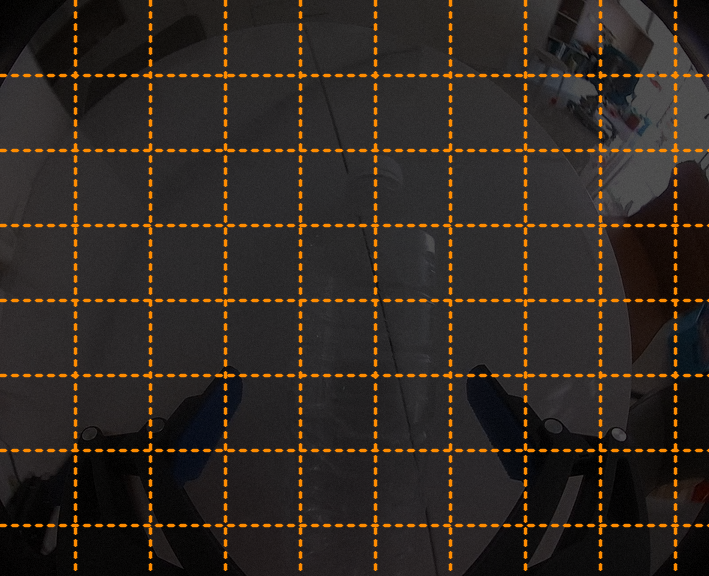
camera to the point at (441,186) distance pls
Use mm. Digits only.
167
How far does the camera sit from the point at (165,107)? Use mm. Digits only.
237
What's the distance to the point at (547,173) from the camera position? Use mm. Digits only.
175
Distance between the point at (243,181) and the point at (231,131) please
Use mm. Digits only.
76
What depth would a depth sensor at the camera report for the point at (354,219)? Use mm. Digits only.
159
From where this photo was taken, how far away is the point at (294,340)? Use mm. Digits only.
135
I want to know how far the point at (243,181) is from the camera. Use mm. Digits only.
174
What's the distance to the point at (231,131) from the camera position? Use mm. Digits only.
198
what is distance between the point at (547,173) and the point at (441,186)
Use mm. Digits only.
113
